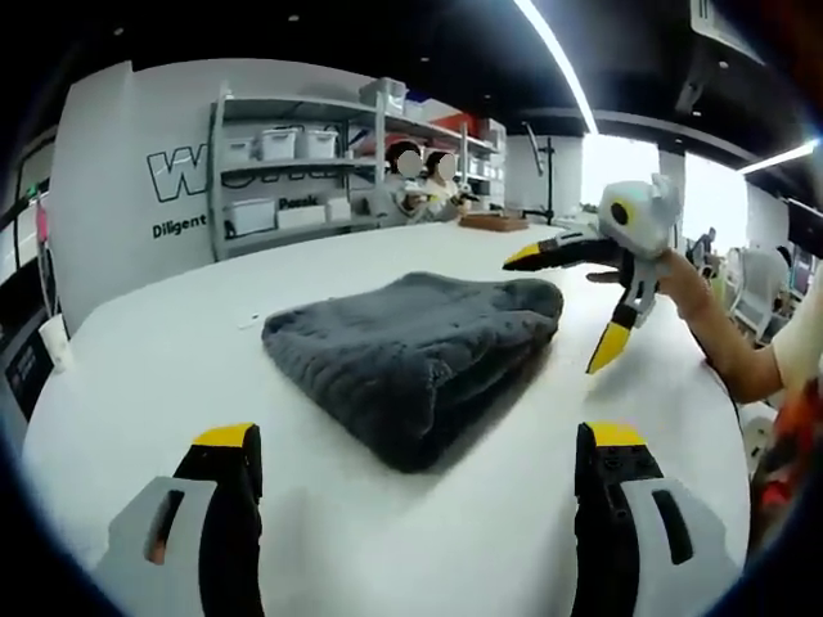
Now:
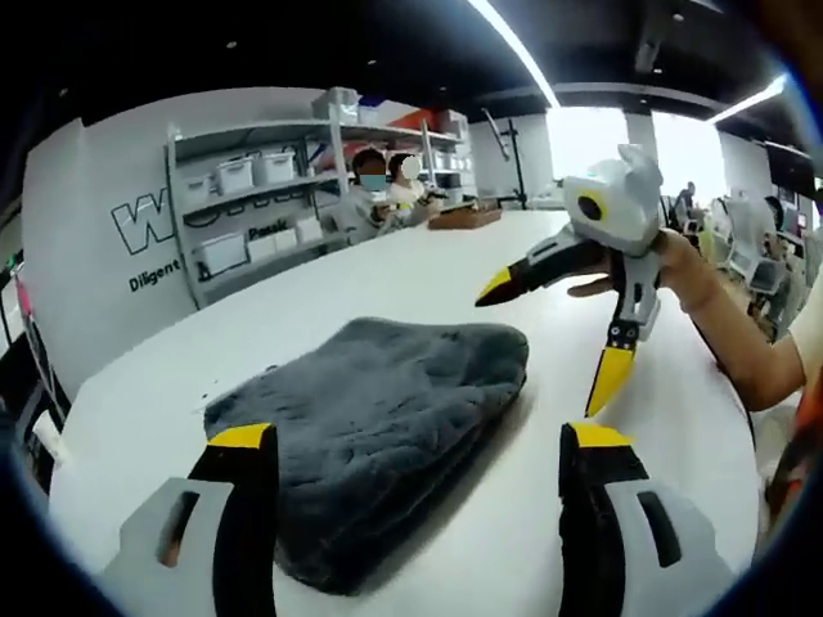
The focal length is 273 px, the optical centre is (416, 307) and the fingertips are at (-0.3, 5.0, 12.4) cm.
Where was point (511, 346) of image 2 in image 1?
[551, 295]
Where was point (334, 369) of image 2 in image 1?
[400, 302]
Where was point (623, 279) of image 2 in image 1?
[630, 275]
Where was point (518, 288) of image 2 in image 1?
[543, 262]
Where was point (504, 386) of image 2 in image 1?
[547, 319]
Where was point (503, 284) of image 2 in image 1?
[531, 255]
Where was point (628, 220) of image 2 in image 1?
[646, 231]
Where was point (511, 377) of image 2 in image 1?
[551, 315]
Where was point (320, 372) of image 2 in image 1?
[386, 303]
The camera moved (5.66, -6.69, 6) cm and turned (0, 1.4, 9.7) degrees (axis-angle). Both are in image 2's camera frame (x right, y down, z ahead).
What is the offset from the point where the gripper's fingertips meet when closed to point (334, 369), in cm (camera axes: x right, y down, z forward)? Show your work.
In image 1: (400, 302)
Lens distortion: small
Without the rotation = (400, 302) rotated by (0, -1.4, -9.7) degrees = (393, 305)
Parallax in y = 305 − 369 = -64 px
Pixels from centre = 305 − 307 = -2 px
Depth = (focal length × move down − pixels from centre × move ahead) ÷ parallax = (273 × (-6.69) − (-2) × 6) ÷ (-64) = (-1826.37 − (-12)) ÷ (-64) = -1814.37 ÷ (-64) = 28.3 cm
Right of the camera ≈ -8.9 cm
Down from the camera ≈ 6.8 cm
Offset = (right, down, depth) − fingertips = (-8.9, 6.8, 28.3) − (-0.3, 5.0, 12.4) = (-8.6, 1.8, 15.9) cm
Between the fingers? no
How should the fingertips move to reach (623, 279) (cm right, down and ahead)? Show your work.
In image 1: (630, 275)
Lens distortion: too large to triangulate
Depth ≈ 17.6 cm
Right of the camera ≈ 17.0 cm
Down from the camera ≈ -2.3 cm
Offset = (right, down, depth) − fingertips = (17.0, -2.3, 17.6) − (-0.3, 5.0, 12.4) = (17.3, -7.3, 5.2) cm
Between the fingers? no
